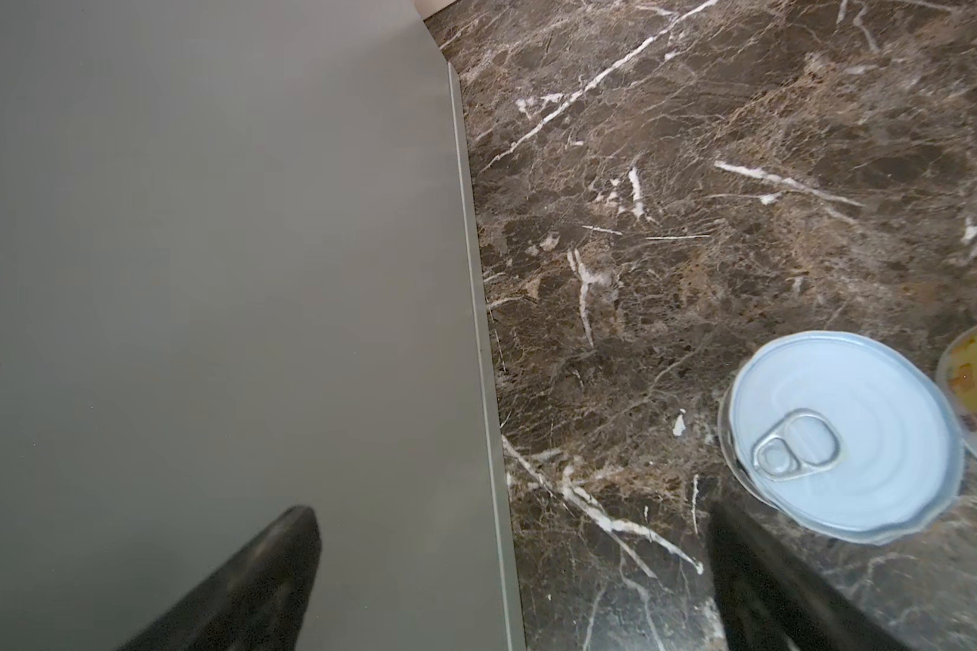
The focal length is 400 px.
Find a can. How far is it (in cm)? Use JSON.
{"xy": [840, 430], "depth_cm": 15.9}
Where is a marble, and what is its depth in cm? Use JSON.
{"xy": [757, 125], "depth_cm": 27.3}
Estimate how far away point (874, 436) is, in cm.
15.5
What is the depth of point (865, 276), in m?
0.223
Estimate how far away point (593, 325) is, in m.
0.273
